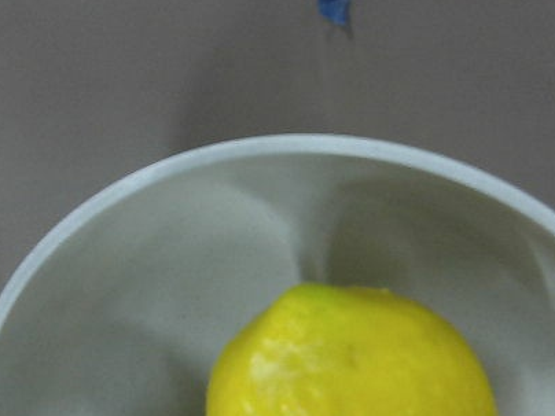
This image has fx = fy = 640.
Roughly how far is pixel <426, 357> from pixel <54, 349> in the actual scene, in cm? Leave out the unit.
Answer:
8.7
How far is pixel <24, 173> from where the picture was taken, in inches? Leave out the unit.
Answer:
8.0
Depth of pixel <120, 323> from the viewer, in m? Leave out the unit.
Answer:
0.173
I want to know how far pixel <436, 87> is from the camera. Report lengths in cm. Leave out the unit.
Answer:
17.7
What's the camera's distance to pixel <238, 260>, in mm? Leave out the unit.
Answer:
185
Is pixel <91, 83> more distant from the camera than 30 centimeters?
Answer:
no
